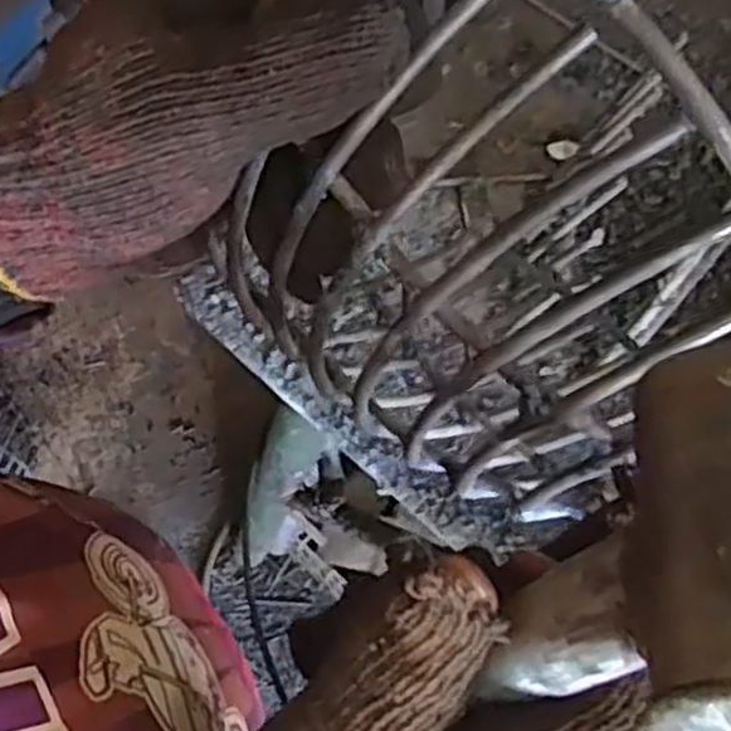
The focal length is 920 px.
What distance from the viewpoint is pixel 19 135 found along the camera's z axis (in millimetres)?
247

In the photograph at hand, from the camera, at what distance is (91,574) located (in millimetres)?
325

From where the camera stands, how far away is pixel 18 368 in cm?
138.4

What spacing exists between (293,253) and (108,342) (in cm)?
121.3

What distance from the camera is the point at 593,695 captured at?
0.198 m

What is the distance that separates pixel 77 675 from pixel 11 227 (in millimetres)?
147

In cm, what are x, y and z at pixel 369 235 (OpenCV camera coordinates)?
(-0.1, -3.2, 23.9)

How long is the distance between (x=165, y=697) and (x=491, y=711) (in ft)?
0.505

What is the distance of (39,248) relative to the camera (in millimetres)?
260

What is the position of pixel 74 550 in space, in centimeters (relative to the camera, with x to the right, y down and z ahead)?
(-11.0, 7.0, 33.0)

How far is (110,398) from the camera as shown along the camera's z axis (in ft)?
4.548

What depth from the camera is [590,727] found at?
0.196 meters

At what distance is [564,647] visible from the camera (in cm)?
18.6

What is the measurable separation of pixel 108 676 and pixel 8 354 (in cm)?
120.4

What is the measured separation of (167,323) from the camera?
1.425 metres

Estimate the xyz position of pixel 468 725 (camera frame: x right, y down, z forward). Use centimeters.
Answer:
(2.2, 8.0, 20.4)
